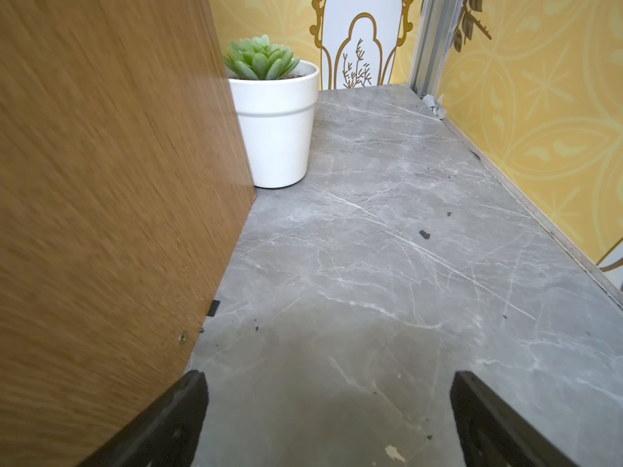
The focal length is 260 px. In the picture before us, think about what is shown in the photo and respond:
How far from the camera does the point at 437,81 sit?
1.394ft

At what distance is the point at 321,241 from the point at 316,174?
87 millimetres

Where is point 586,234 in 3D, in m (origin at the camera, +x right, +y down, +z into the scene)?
(0.278, 0.000, 0.250)

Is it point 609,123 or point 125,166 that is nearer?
point 125,166

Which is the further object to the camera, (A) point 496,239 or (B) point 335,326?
(A) point 496,239

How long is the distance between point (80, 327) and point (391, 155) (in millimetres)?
294

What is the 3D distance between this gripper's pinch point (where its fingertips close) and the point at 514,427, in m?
0.056

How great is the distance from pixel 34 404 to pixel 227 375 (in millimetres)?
87

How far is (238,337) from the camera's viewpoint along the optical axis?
0.173 m

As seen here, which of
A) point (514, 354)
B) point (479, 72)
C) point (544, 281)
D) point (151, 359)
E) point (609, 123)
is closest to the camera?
point (151, 359)

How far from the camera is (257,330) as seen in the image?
176 millimetres

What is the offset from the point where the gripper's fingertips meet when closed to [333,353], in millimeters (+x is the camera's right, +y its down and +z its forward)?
(9, 20, 71)

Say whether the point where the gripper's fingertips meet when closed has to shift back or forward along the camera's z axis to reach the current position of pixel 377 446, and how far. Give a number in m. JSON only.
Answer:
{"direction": "forward", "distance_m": 0.040}

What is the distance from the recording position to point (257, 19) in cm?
38.3

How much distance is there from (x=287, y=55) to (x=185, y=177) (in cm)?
13.2

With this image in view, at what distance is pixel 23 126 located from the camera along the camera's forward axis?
7.6cm

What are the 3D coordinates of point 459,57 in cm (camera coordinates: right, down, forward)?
(22.0, -24.4, 38.0)

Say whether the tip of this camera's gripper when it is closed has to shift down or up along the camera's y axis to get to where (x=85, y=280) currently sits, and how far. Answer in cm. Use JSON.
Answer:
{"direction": "up", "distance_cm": 3.5}

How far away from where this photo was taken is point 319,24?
39.7 cm

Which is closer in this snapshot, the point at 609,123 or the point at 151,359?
the point at 151,359

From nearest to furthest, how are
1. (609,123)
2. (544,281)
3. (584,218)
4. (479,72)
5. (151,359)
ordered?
(151,359) < (544,281) < (609,123) < (584,218) < (479,72)

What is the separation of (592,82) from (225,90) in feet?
1.072

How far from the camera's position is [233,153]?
0.204 meters

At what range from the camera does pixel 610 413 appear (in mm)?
141

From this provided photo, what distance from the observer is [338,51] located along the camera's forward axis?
0.424 meters

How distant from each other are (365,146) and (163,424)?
0.983 ft

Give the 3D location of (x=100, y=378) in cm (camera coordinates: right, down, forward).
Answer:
(-8.3, 5.4, 10.8)
